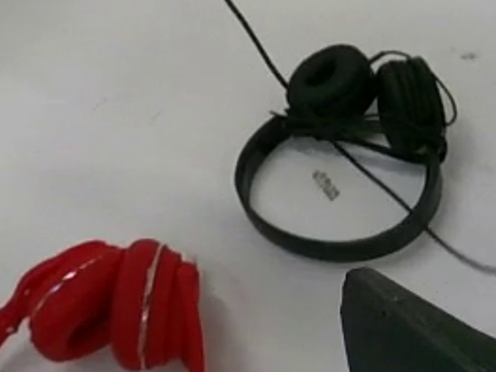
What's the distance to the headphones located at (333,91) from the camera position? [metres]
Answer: 0.546 m
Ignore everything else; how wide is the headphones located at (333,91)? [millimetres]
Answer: 144 mm
